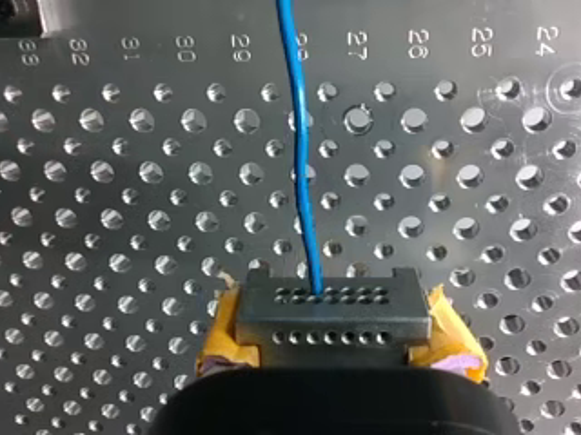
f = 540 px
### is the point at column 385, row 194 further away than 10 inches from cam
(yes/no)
No.

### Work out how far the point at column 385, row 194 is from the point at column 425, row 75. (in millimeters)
45 millimeters or so.

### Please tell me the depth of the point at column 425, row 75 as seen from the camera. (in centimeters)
About 18.2 centimeters from the camera.

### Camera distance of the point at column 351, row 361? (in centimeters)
About 10.7 centimeters.

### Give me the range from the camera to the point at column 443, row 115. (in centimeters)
Estimated at 18.6 centimeters.

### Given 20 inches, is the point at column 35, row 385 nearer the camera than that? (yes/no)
Yes.

